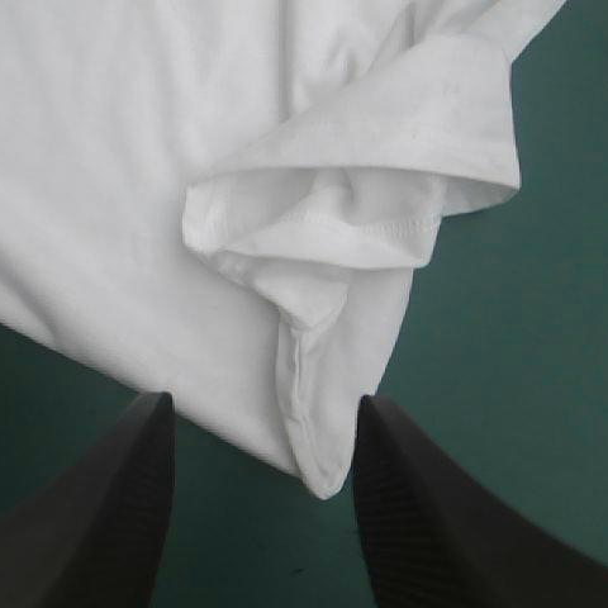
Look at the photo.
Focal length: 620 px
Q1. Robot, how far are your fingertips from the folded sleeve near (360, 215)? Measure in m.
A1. 0.164

